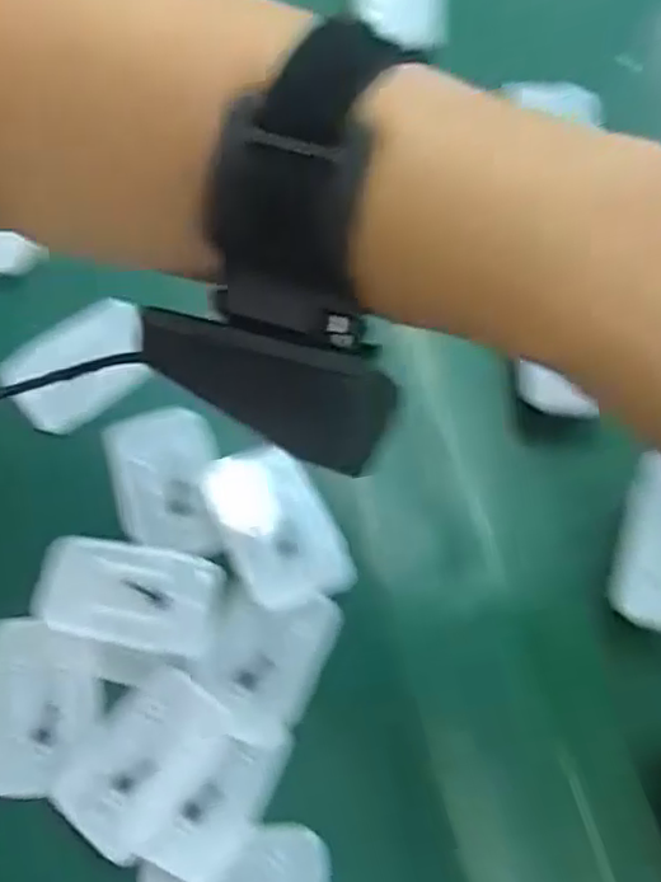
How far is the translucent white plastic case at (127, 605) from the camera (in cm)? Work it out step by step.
Edge pixels: (39, 575), (215, 613)
Physical size ≈ 7.5 cm
Apparent size = √((215 - 39)² + (613 - 575)²) = 180 px
Focal length ≈ 810 px
Distance from the camera = focal length × physical size / apparent size = 810 × 7.5 / 180 = 33.8 cm
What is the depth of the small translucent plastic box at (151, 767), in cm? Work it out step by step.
Edge pixels: (207, 692), (81, 836)
Physical size ≈ 7.5 cm
Apparent size = √((207 - 81)² + (836 - 692)²) = 191 px
Distance from the camera = focal length × physical size / apparent size = 810 × 7.5 / 191 = 31.8 cm
